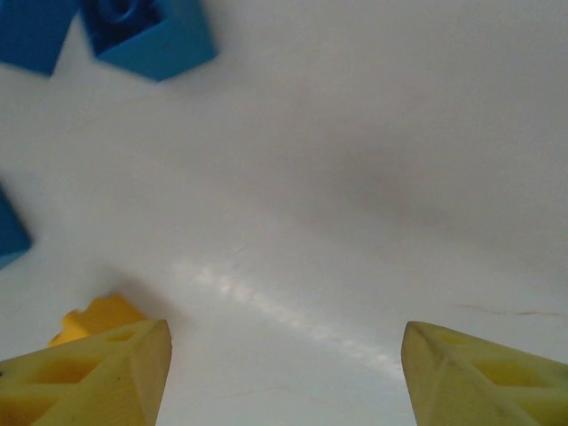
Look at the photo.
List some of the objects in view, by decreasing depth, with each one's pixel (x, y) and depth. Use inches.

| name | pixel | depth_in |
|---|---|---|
| yellow toy block | [104, 314] | 6.5 |
| blue toy block | [33, 33] | 6.1 |
| blue toy block | [155, 40] | 4.7 |

